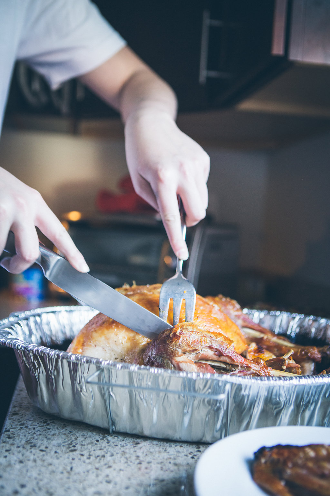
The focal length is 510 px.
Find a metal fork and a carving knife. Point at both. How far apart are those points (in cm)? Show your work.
Metal fork: at (178, 287), depth ≈ 64.8 cm
Carving knife: at (95, 292), depth ≈ 60.7 cm
Gap in the image plane ≈ 10.1 cm
Depth gap = 64.8 − 60.7 = 4.1 cm
Total distance = √(gap in the image plane² + depth gap²) = √(10.1² + 4.1²) = 10.9 cm
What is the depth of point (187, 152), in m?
0.691
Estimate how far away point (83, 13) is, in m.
0.926
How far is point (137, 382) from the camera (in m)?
0.530
